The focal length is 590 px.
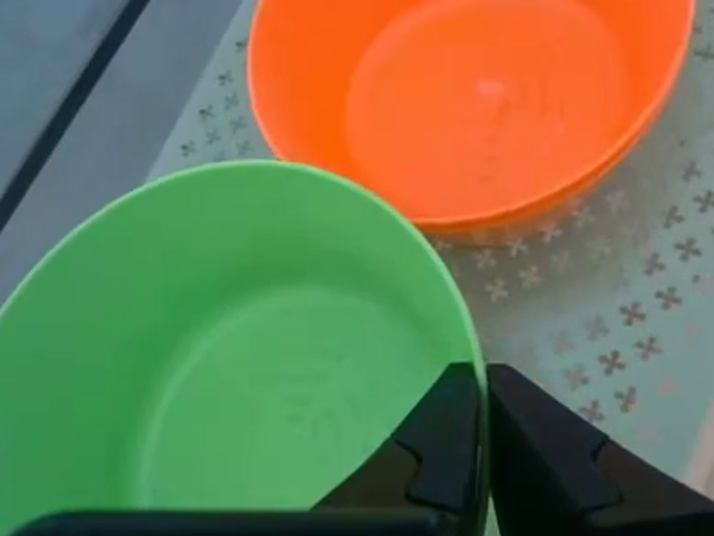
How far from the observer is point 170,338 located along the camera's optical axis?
0.553 ft

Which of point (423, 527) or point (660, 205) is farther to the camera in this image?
point (660, 205)

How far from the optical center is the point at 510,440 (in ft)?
0.26

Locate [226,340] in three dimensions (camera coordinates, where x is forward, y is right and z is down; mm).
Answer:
(169, -36, 20)

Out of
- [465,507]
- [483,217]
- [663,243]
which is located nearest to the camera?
[465,507]

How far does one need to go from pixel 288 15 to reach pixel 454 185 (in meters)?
0.08

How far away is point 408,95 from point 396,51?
2.0 centimetres

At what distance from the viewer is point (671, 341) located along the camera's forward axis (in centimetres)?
28.0

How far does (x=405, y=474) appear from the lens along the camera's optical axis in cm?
6.4

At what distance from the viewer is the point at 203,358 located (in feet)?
0.56

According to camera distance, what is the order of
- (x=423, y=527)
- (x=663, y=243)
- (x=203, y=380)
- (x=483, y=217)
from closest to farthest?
(x=423, y=527) < (x=483, y=217) < (x=203, y=380) < (x=663, y=243)

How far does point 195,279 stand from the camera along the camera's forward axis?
0.16 metres

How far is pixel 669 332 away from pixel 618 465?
0.25m

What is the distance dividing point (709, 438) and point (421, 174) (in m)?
0.20

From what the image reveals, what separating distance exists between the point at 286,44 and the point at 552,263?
0.615 feet

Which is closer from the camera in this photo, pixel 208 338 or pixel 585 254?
pixel 208 338

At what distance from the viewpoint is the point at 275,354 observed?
0.16 meters

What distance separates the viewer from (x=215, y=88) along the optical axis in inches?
17.23

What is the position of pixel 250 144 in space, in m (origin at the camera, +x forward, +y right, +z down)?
(0.411, -0.070, -0.082)

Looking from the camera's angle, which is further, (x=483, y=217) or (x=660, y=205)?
(x=660, y=205)

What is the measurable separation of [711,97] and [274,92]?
254mm

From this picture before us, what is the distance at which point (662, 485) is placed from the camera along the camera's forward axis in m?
0.06

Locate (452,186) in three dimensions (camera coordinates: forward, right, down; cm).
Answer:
(19.1, 3.1, -2.6)
